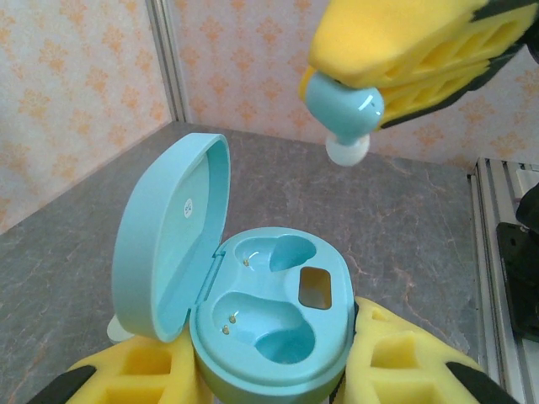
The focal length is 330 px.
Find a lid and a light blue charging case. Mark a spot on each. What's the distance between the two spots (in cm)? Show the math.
Lid: pixel (177, 271), depth ≈ 8.4 cm
Light blue charging case: pixel (264, 298), depth ≈ 8.3 cm
Offset in the image plane ≈ 2.3 cm
Depth offset = 8.4 - 8.3 = 0.1 cm
Distance = √(offset in the image plane² + depth offset²) = √(2.3² + 0.1²) = 2.3 cm
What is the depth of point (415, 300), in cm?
41.0
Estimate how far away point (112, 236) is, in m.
0.53
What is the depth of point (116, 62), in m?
0.70
